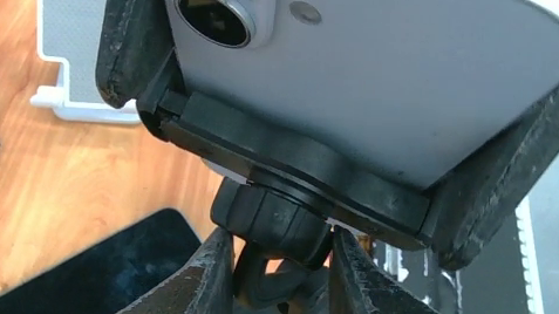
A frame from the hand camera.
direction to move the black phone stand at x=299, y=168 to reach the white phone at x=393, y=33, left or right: right
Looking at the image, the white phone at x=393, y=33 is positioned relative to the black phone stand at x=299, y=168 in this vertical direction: up.
